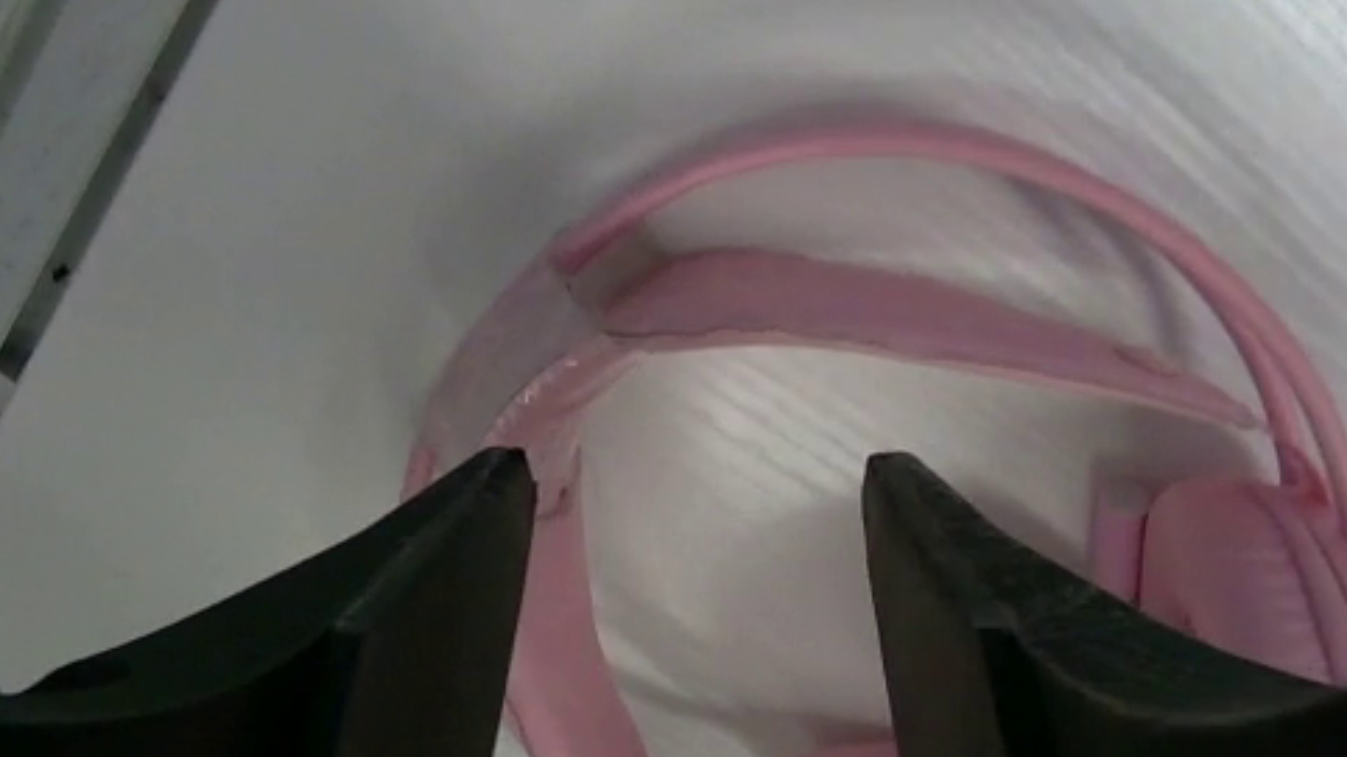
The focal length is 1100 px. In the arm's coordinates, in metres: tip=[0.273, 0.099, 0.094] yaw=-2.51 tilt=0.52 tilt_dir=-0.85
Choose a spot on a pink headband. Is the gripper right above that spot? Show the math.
Pink headband: at (599, 305)
Spot straight below the gripper: (717, 337)
Offset right in the image ~ -0.023 m
Offset up in the image ~ 0.002 m
Image right, in the arm's axes = (cos(yaw), sin(yaw)) = (cos(-2.51), sin(-2.51)) = (-0.807, -0.590)
Image up, in the arm's axes = (-sin(yaw), cos(yaw)) = (0.590, -0.807)
Move = offset right * image right + offset up * image up = -0.023 * (-0.807, -0.590) + 0.002 * (0.590, -0.807) = (0.020, 0.012) m
Target = tip + move = (0.273, 0.099) + (0.020, 0.012) = (0.293, 0.111) m
Length of the move = sqrt(0.020**2 + 0.012**2) = 0.023 m
Lined up (within 0.02 m)? 0.023 >= 0.02, so no
